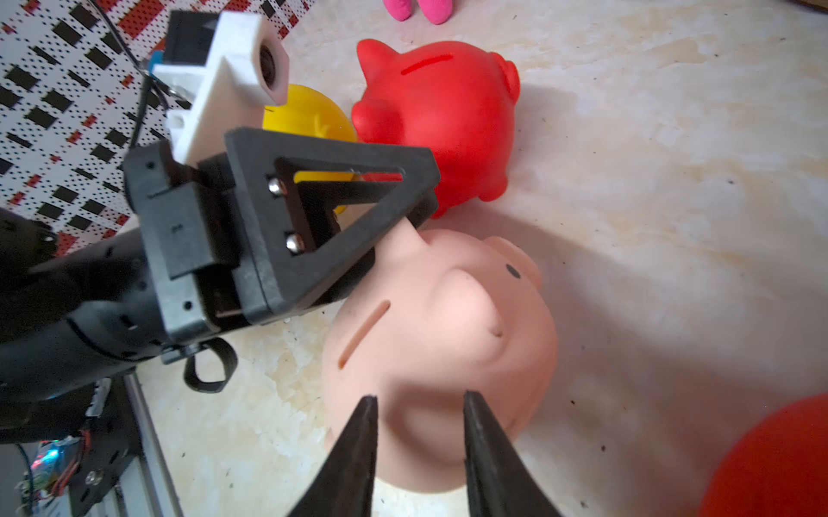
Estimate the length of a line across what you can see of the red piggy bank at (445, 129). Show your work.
True size ≈ 10.4 cm
Endpoints: (351, 121), (514, 135)
Apparent size = √((514 − 351)² + (135 − 121)²) = 164 px
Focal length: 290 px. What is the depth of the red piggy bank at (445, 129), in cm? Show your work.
Distance from the camera = focal length × true size ÷ apparent size = 290 × 10.4 ÷ 164 = 18.4 cm
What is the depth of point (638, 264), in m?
0.18
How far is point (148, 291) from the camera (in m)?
0.12
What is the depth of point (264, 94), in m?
0.15
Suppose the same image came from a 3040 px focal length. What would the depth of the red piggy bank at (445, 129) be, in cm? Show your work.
Distance from the camera = focal length × true size ÷ apparent size = 3040 × 10.4 ÷ 164 = 192.8 cm
